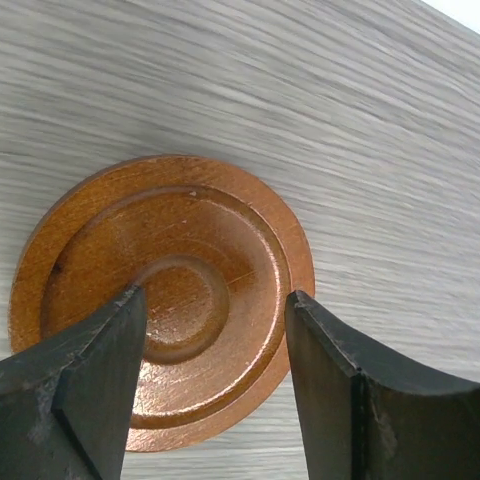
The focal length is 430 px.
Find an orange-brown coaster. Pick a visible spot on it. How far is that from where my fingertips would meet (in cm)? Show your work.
Where the fingertips would meet: pixel (212, 298), depth: about 14.9 cm
Orange-brown coaster: pixel (183, 210), depth: about 14.6 cm
Ahead = object depth - fingertip depth = 14.6 - 14.9 = -0.3 cm
Right of the fingertips: about -1.0 cm
Down from the fingertips: about -3.0 cm
Total distance = sqrt(ahead^2 + right^2 + down^2) = sqrt((-0.3)^2 + (-1.0)^2 + (-3.0)^2) = 3.2 cm
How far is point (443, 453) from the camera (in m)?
0.050
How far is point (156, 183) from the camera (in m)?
0.142
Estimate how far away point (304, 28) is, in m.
0.157
